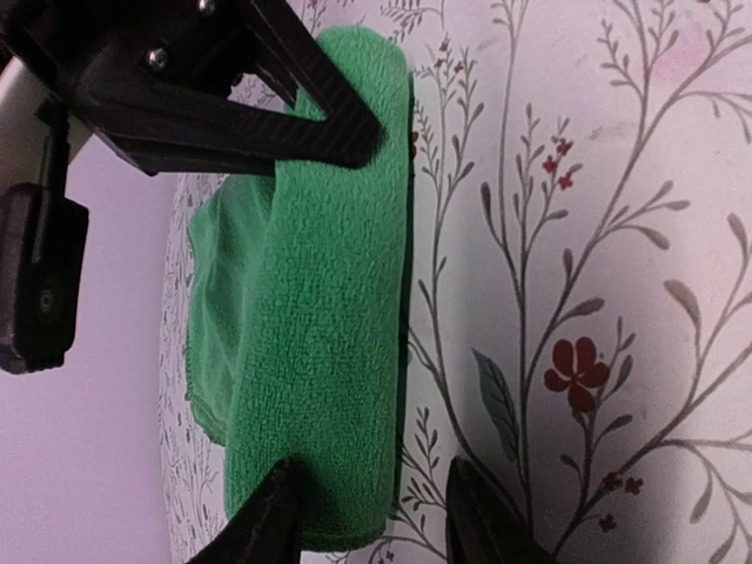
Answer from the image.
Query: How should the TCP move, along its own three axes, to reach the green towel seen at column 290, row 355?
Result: left 20 mm, up 29 mm, forward 15 mm
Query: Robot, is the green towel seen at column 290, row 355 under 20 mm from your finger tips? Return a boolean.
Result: false
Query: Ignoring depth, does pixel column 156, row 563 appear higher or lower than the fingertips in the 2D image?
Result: lower
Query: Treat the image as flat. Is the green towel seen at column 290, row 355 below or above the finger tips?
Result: above
